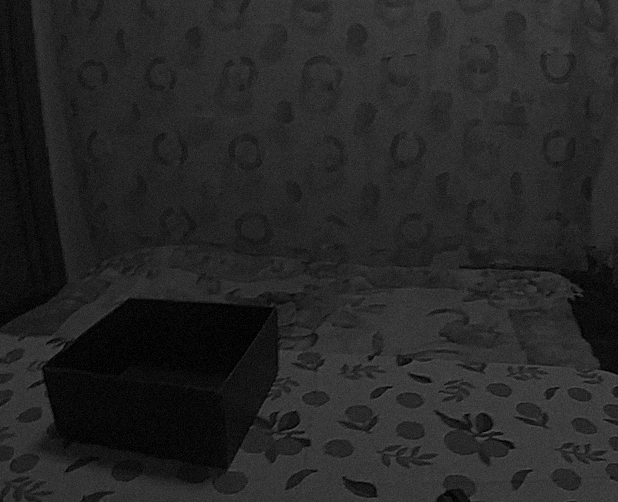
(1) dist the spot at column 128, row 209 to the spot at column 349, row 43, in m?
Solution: 1.19 metres
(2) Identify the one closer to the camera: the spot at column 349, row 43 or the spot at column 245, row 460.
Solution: The spot at column 245, row 460
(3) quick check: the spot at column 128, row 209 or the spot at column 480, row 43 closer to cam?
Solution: The spot at column 480, row 43
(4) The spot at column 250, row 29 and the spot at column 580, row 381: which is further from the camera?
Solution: The spot at column 250, row 29
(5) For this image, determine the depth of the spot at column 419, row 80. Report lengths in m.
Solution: 2.07 metres
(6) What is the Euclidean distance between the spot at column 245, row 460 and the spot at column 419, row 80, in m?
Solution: 1.98 metres
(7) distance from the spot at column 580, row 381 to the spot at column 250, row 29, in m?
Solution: 2.00 metres
